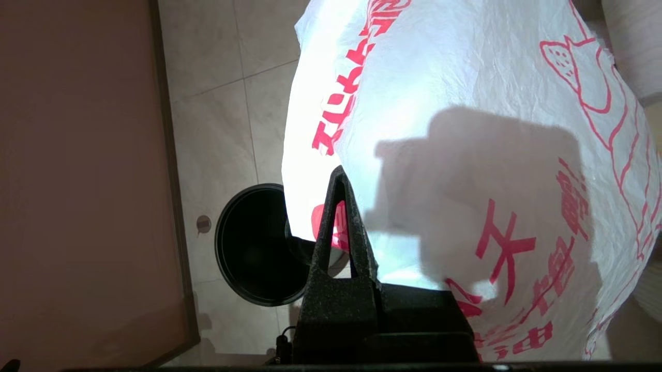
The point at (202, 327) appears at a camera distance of 1067 millimeters.
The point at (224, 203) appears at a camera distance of 1048 millimeters.
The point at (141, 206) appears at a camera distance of 980 millimeters.
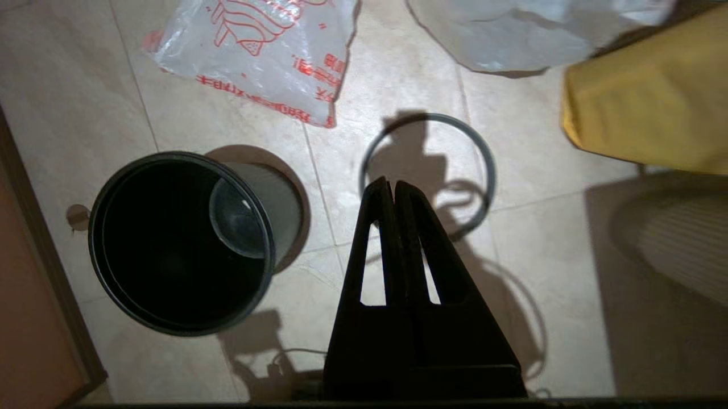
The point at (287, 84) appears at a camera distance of 596 millimeters.
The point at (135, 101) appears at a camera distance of 726 millimeters.
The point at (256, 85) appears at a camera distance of 612 millimeters.
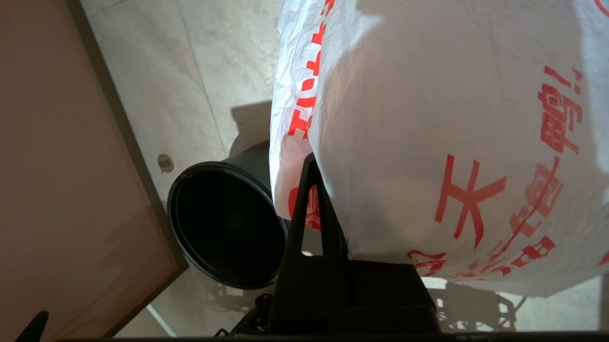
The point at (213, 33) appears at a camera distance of 699 millimeters.
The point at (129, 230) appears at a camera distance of 881 millimeters.
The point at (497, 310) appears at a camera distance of 708 millimeters.
